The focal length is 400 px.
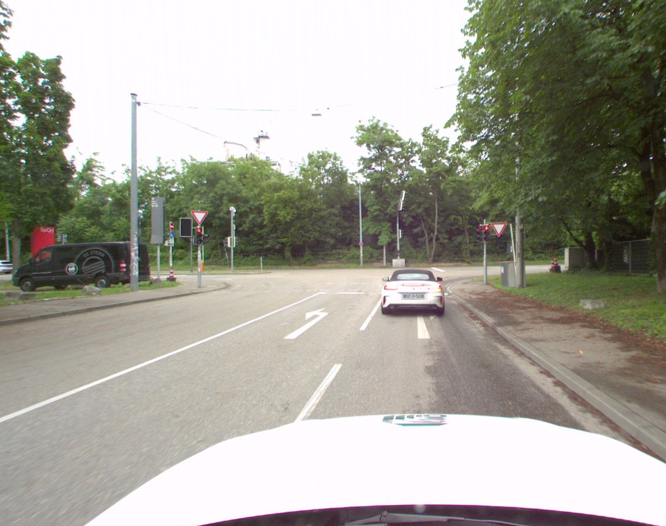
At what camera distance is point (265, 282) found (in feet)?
86.8

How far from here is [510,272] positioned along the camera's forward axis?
17112 millimetres

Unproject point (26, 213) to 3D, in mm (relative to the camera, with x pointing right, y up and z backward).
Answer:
(-17382, 2832, -27074)

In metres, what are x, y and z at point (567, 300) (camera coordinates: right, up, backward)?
(7.13, -1.12, -10.88)

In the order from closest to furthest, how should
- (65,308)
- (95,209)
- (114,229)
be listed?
1. (65,308)
2. (114,229)
3. (95,209)

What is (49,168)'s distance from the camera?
26847 millimetres

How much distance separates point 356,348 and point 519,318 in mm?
4398

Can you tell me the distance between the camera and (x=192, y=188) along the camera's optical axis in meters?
48.5

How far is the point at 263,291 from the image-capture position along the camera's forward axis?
20463 mm

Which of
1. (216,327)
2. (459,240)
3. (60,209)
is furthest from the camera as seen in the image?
(459,240)

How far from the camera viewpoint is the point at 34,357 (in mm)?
7521

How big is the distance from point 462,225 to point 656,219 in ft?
116

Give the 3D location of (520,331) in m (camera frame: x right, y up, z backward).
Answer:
(3.79, -1.36, -7.39)

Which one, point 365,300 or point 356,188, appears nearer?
point 365,300

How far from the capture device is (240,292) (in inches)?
808

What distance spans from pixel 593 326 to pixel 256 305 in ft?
34.8

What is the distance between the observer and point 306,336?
27.7 ft

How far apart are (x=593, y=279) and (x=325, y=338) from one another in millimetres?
14573

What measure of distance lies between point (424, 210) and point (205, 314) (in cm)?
3645

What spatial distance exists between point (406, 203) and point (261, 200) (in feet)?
55.3

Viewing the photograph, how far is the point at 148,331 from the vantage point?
32.5ft

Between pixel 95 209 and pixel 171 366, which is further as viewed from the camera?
pixel 95 209

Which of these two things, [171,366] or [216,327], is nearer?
[171,366]
